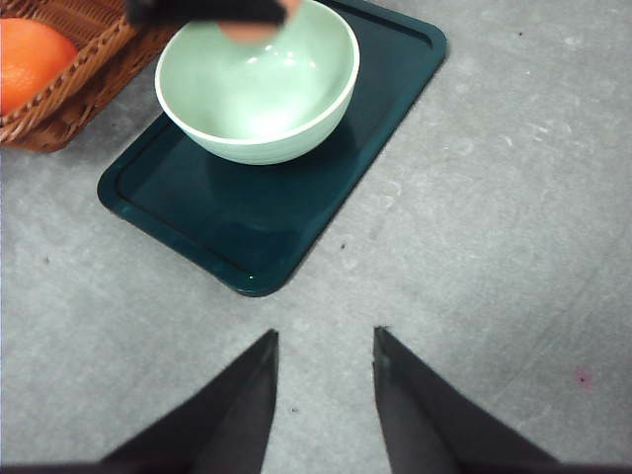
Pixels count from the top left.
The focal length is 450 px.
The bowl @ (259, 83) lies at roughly 0.343 m from the camera.
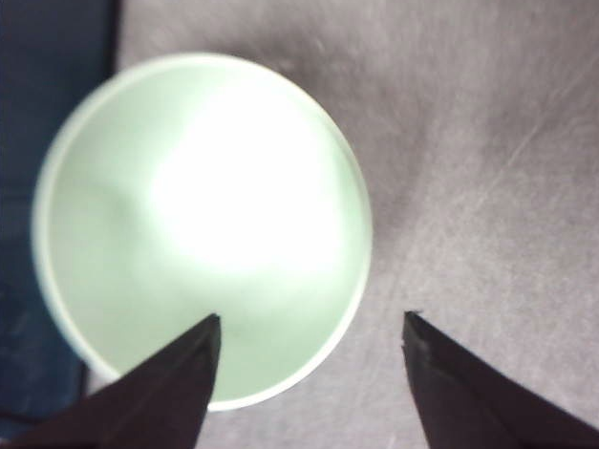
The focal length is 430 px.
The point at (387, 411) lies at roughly 0.213 m from the camera.
